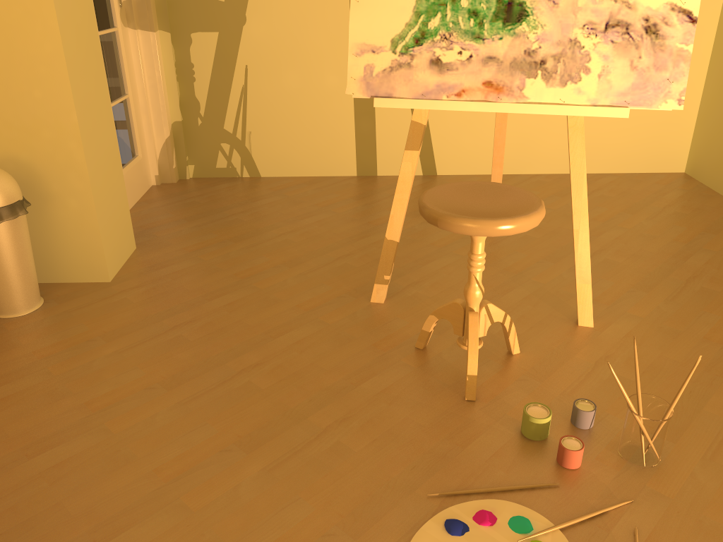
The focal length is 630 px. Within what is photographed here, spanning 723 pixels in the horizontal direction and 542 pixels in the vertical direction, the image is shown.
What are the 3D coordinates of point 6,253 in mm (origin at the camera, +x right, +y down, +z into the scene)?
(-1224, -62, 2160)

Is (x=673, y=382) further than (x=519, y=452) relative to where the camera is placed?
Yes

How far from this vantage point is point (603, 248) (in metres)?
2.79

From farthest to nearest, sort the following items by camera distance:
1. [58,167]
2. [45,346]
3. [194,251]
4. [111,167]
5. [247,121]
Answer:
[247,121] → [194,251] → [111,167] → [58,167] → [45,346]

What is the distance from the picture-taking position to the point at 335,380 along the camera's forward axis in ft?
6.24

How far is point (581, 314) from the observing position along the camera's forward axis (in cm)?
217

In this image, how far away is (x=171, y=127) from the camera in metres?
3.61

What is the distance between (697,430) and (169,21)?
3.14 metres

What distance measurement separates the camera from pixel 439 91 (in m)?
2.04

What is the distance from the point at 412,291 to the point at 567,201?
1367 millimetres

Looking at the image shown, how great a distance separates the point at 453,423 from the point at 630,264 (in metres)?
1.35

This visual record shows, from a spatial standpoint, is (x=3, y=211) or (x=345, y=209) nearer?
(x=3, y=211)

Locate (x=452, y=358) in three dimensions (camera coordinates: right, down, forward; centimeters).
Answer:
(29, 28, 201)

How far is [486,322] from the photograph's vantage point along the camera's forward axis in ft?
6.28

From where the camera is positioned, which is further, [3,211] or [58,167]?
[58,167]

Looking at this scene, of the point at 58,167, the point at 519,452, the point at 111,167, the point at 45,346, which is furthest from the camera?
the point at 111,167

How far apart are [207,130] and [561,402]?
8.71ft

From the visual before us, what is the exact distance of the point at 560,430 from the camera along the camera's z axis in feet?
5.54

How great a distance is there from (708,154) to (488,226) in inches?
103

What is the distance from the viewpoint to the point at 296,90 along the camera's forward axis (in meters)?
3.56

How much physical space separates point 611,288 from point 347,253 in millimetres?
1094

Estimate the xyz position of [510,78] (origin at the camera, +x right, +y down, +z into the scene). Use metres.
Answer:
(0.47, -0.61, 1.98)

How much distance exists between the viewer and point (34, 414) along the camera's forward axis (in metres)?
1.76
